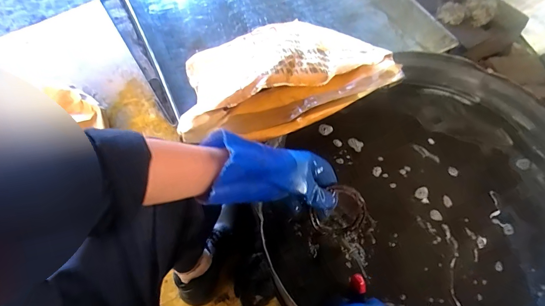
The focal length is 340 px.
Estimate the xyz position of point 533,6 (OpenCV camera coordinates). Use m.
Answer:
(0.921, -0.518, 1.209)

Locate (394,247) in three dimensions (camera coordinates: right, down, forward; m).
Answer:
(0.205, 0.160, 0.577)

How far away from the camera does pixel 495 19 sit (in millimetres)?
1045

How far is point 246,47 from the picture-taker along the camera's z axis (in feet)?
3.04

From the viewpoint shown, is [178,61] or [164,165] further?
[178,61]

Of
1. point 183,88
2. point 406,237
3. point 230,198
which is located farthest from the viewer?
point 183,88

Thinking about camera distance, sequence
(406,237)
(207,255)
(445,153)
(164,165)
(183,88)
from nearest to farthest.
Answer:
(164,165) < (406,237) < (445,153) < (207,255) < (183,88)

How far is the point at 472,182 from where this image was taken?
622 mm

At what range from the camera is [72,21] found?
1.31m

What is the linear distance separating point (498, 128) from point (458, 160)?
111 mm

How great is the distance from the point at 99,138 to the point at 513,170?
27.05 inches

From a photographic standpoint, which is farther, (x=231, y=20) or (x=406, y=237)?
(x=231, y=20)

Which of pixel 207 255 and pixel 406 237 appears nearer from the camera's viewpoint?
pixel 406 237

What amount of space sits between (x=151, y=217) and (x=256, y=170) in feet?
0.47

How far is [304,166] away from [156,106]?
0.74 meters

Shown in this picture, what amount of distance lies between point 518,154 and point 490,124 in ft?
0.24

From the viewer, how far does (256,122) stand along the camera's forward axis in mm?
553

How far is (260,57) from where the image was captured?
0.91m

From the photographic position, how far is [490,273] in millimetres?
549

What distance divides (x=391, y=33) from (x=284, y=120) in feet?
2.10

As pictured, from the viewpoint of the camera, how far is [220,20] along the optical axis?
1.08 metres

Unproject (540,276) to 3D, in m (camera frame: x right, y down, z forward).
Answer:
(0.430, 0.199, 0.550)

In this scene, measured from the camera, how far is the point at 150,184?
0.39 m
